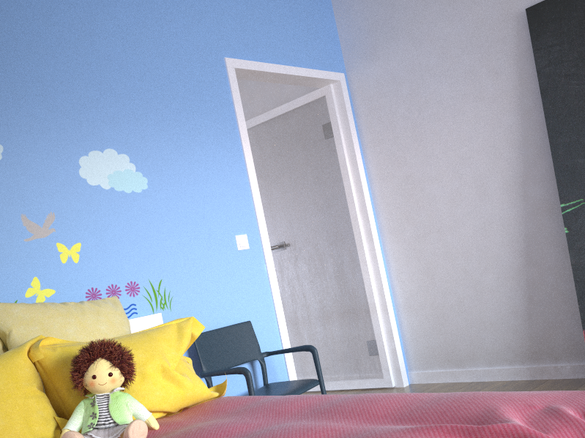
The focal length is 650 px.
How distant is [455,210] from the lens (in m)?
3.92

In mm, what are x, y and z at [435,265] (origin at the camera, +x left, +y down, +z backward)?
(-899, 291, -4051)

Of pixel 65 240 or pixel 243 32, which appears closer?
pixel 65 240

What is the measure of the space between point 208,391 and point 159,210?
1151 mm

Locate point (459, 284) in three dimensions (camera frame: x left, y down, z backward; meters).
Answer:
(-1.02, 0.40, -3.94)

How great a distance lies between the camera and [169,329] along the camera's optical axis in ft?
7.82

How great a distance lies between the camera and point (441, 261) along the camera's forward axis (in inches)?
158

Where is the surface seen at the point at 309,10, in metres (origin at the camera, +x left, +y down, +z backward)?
(-0.11, -1.36, -4.30)

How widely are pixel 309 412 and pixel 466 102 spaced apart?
2552 mm

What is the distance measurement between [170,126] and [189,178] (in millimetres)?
281

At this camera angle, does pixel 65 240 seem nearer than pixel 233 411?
No

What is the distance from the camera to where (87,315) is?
2.47 m

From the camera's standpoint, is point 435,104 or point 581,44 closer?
point 581,44

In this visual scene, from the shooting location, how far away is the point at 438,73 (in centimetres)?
395

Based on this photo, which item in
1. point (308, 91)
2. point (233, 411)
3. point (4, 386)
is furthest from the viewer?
point (308, 91)

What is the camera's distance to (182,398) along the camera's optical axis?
7.17 ft

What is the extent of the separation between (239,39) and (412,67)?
109cm

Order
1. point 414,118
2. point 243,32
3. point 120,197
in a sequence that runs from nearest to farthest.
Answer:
point 120,197
point 243,32
point 414,118

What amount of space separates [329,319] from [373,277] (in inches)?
19.2

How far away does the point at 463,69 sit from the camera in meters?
3.83

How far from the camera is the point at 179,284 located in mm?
3161

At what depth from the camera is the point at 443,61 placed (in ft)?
12.8

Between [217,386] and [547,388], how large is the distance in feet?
6.19
